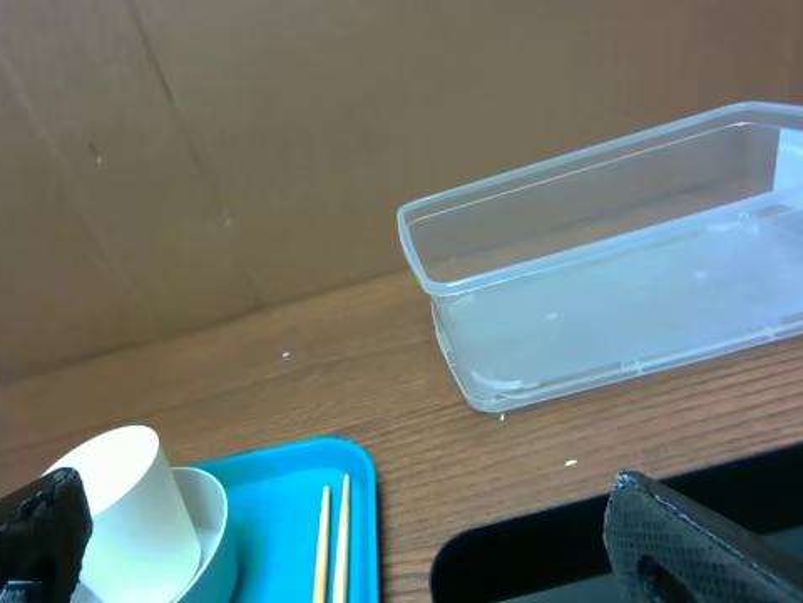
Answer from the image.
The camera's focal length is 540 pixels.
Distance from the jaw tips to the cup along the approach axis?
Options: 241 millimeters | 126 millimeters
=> 126 millimeters
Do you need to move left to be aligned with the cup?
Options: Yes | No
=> Yes
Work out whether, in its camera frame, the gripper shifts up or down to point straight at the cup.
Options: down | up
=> down
